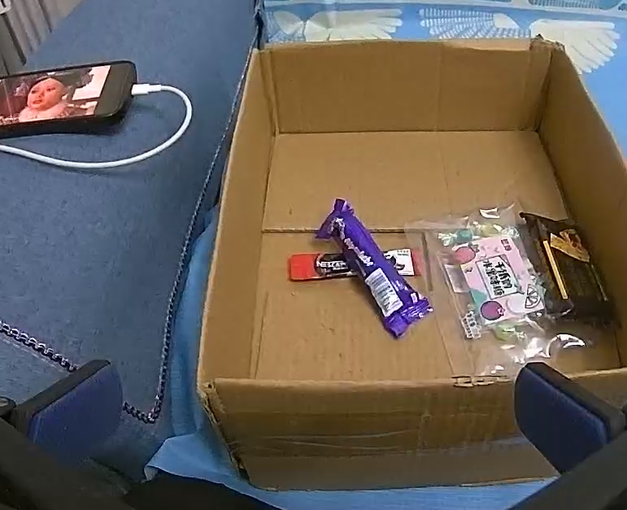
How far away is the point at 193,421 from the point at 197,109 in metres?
0.258

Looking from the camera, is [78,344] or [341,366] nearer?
[78,344]

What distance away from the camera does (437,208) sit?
1.686 ft

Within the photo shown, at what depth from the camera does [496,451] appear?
34.6 cm

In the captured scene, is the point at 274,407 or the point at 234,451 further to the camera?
the point at 234,451

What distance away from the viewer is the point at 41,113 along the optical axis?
0.412 meters

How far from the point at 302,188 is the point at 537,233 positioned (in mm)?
209

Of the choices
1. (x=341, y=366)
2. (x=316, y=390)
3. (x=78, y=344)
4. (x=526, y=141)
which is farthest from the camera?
(x=526, y=141)

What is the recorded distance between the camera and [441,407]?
308 mm

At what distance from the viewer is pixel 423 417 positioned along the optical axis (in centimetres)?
31.5

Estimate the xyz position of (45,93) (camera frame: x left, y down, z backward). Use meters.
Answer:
(0.211, -0.124, -0.430)

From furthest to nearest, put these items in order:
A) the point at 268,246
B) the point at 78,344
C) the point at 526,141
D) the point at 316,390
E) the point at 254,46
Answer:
the point at 254,46 > the point at 526,141 > the point at 268,246 > the point at 78,344 > the point at 316,390

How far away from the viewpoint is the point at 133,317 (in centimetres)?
39.5

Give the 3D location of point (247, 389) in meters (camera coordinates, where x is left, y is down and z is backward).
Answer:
(0.034, 0.069, -0.305)

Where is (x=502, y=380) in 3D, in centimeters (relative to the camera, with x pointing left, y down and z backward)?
(-9.4, 6.4, -28.9)

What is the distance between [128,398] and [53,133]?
20.0 centimetres

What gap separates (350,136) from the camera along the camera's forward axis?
1.909 feet

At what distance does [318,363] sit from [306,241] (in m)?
0.117

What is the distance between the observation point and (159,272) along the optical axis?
43.1 centimetres

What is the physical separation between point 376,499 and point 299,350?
119 millimetres

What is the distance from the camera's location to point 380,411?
0.311 m

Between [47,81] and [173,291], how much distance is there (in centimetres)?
19.8

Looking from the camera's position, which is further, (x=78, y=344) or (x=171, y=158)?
(x=171, y=158)
